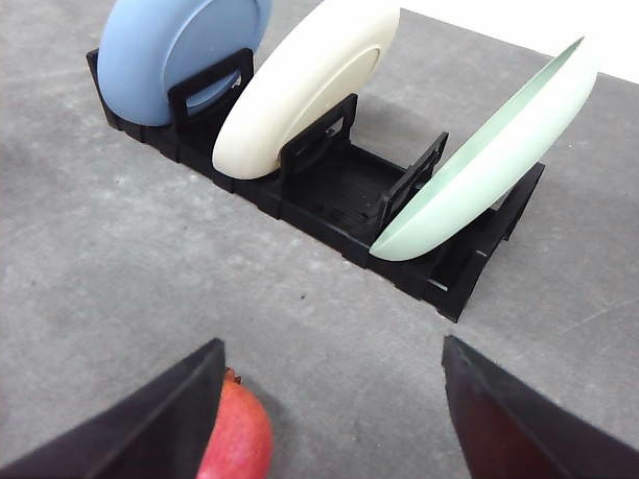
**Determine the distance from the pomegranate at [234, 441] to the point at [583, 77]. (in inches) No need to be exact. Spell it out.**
ten inches

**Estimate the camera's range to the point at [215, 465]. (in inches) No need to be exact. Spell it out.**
nine inches

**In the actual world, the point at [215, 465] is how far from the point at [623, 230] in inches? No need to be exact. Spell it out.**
sixteen inches

